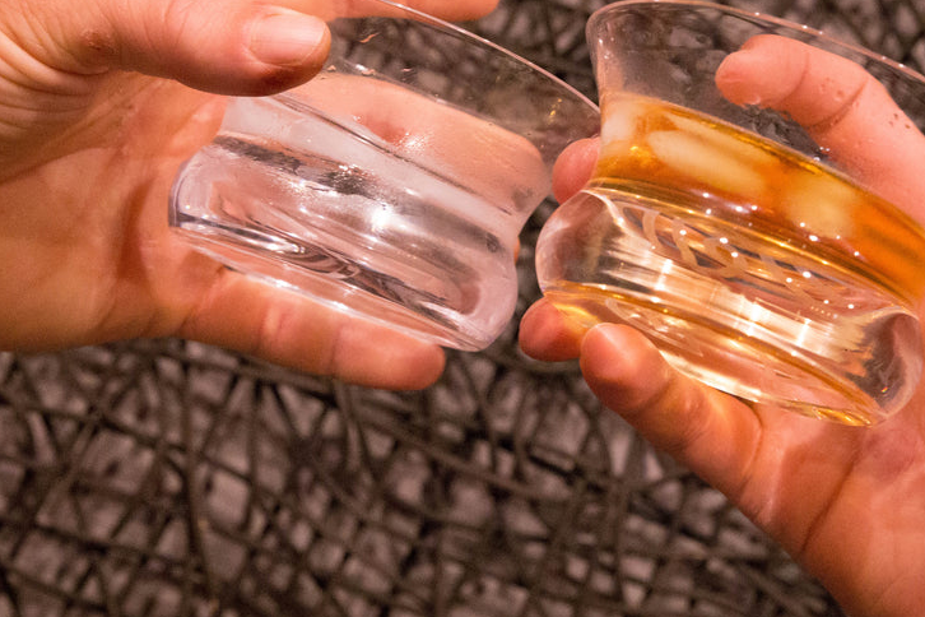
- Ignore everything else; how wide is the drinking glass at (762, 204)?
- 8.2 centimetres.
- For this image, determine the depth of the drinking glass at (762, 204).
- 33.7 centimetres.
